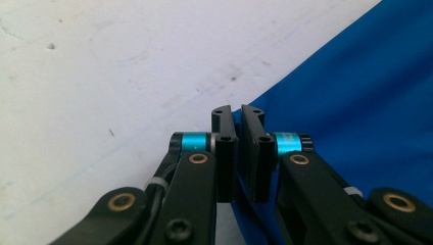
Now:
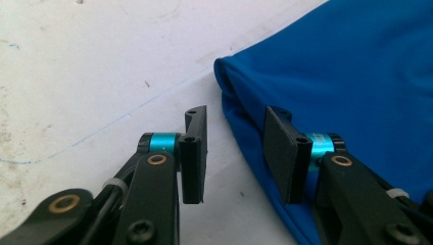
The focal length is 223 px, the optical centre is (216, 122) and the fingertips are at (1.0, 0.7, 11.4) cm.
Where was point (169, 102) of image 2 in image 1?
[132, 152]
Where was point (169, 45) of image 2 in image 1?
[135, 89]
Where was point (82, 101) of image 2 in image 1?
[45, 154]
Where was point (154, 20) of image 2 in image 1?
[123, 64]
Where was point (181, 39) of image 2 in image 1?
[148, 82]
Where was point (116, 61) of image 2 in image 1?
[82, 109]
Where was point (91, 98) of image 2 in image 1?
[54, 150]
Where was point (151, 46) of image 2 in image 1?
[118, 91]
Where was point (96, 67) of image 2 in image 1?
[62, 117]
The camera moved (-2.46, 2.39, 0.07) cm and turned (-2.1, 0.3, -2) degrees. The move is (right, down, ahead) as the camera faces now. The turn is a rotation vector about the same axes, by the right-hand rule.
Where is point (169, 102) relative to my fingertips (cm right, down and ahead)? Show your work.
In image 1: (132, 152)
Lens distortion: small
Corrected for the turn = (132, 152) rotated by (2.1, -0.3, 2) degrees = (130, 141)
Shift in x = 130 - 169 = -39 px
Pixels from centre = 130 - 216 = -86 px
Depth = (focal length * move right - pixels from centre * move ahead) / shift = (223 * (-2.46) - (-86) * 0.07) / (-39) = (-548.58 - (-6.02)) / (-39) = -542.56 / (-39) = 13.9 cm
Right of the camera = (x - centre x) * depth / focal length = (169 - 216) * 13.9 / 223 = -2.9 cm
Down from the camera = (y - centre y) * depth / focal length = (102 - 122) * 13.9 / 223 = -1.2 cm
From the fingertips = (right, down, depth) - fingertips = (-2.9, -1.2, 13.9) - (1.0, 0.7, 11.4) = (-3.9, -1.9, 2.5) cm
If I closed now, would that point be between the fingertips? no
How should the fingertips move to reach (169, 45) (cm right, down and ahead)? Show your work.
In image 1: (135, 89)
Lens distortion: small
Corrected for the turn = (135, 89) rotated by (2.1, -0.3, 2) degrees = (135, 78)
Shift in x = 135 - 169 = -34 px
Pixels from centre = 135 - 216 = -81 px
Depth = (focal length * move right - pixels from centre * move ahead) / shift = (223 * (-2.46) - (-81) * 0.07) / (-34) = (-548.58 - (-5.67)) / (-34) = -542.91 / (-34) = 16.0 cm
Right of the camera = (x - centre x) * depth / focal length = (169 - 216) * 16.0 / 223 = -3.4 cm
Down from the camera = (y - centre y) * depth / focal length = (45 - 122) * 16.0 / 223 = -5.5 cm
From the fingertips = (right, down, depth) - fingertips = (-3.4, -5.5, 16.0) - (1.0, 0.7, 11.4) = (-4.4, -6.2, 4.6) cm
If I closed now, would that point be between the fingertips? no
